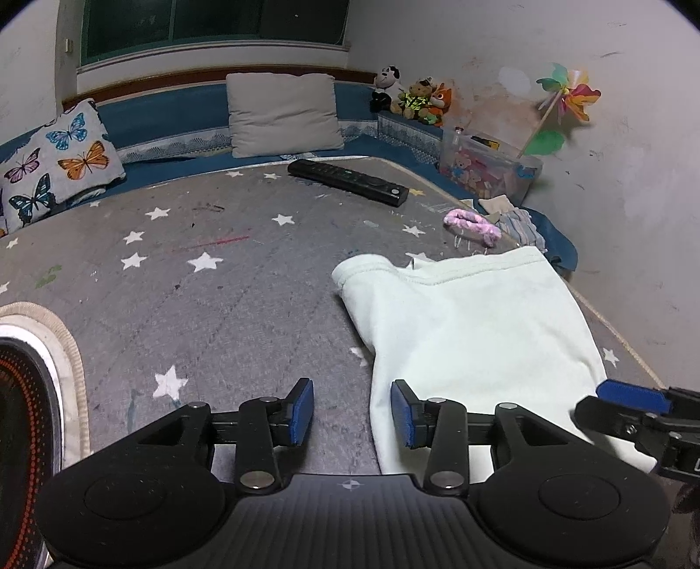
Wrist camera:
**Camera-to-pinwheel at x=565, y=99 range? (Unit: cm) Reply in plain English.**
Looks like 86.8 centimeters.

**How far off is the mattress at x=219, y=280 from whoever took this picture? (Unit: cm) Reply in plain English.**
23.9 centimeters.

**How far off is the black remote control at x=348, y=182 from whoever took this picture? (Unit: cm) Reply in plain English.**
The depth is 38.8 centimeters.

